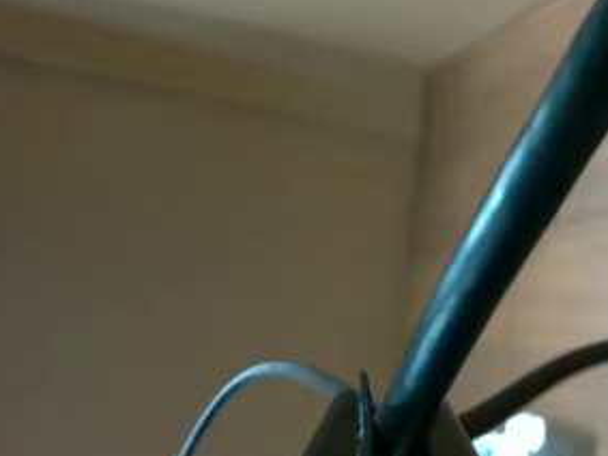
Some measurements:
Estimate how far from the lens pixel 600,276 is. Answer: 61.8cm
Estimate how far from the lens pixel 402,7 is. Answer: 81.5cm
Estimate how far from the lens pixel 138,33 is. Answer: 90.9cm
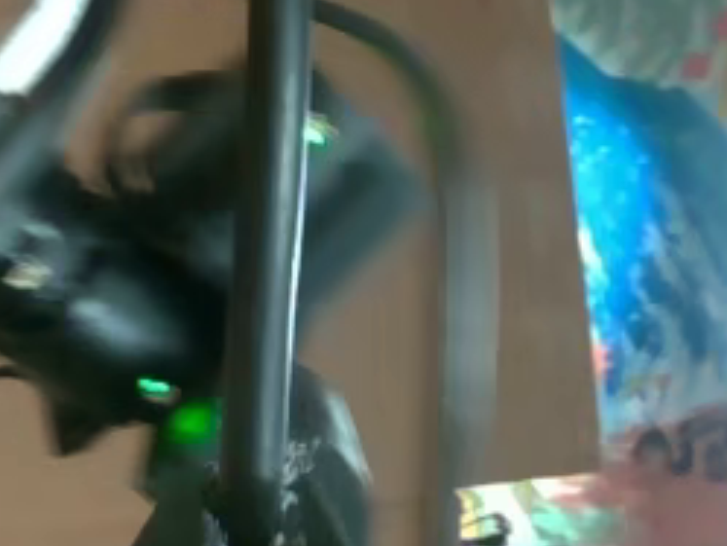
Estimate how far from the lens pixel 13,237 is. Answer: 23.8cm
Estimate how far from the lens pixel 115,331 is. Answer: 26.4cm
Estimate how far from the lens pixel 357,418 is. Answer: 88.4cm
